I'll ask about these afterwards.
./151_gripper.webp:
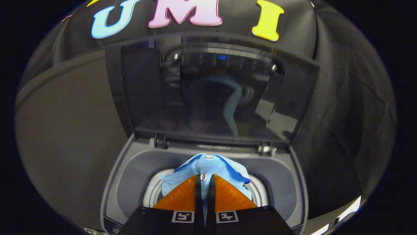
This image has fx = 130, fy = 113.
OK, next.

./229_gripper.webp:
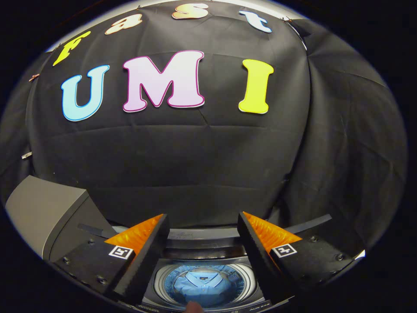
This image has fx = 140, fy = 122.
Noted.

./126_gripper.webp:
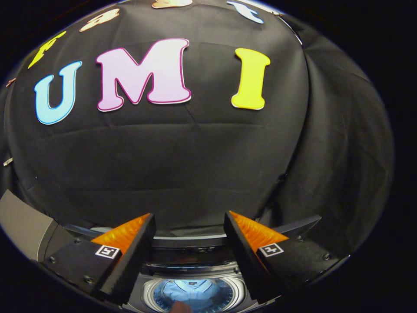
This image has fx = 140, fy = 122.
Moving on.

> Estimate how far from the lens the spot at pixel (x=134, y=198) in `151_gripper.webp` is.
18.4 centimetres.
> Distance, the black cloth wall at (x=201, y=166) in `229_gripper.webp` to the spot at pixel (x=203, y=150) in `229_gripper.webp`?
8.3 centimetres.
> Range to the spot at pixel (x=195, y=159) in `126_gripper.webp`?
60.9 centimetres.
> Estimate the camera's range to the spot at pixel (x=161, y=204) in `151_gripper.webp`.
7.2 centimetres.
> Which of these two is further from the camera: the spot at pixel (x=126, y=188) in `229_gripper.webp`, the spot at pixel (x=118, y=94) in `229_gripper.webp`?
The spot at pixel (x=126, y=188) in `229_gripper.webp`.
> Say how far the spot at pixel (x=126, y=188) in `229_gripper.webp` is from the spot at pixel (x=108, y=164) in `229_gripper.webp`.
16.6 centimetres.
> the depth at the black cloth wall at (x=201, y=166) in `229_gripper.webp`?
62.4 centimetres.
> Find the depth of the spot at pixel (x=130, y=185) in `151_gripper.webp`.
19.0 centimetres.
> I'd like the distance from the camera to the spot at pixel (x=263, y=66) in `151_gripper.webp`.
18.4 centimetres.
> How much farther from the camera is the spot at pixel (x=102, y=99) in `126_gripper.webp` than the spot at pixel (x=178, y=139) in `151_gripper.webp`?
13.9 centimetres.
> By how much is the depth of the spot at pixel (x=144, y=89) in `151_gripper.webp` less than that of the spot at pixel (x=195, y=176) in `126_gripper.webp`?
44.4 centimetres.
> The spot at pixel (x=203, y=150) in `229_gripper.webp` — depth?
59.6 centimetres.
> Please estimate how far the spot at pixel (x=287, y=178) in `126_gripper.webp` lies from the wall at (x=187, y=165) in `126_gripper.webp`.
59.5 centimetres.
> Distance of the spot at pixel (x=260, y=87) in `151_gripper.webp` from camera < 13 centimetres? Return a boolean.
False
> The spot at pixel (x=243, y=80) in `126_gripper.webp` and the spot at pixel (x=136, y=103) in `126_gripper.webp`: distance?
42.6 centimetres.
